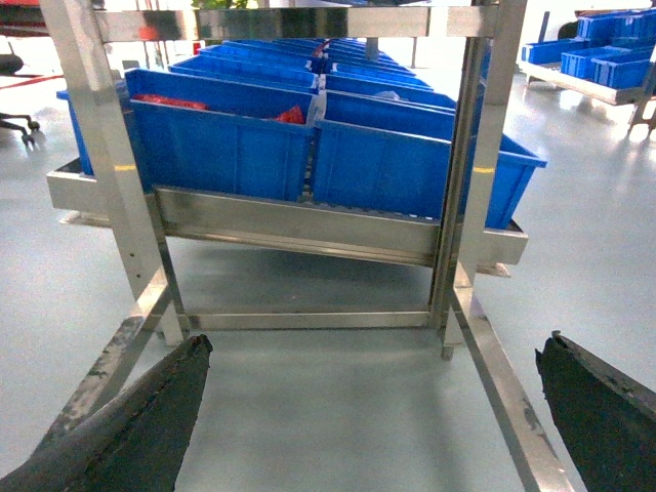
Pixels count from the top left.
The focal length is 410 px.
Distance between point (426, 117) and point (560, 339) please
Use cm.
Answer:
~111.4 cm
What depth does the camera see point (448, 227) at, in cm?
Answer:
~78.6 cm
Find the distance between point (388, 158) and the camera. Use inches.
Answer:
~33.1 in
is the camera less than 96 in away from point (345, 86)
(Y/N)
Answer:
Y
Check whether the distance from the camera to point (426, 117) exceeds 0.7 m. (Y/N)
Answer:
Y
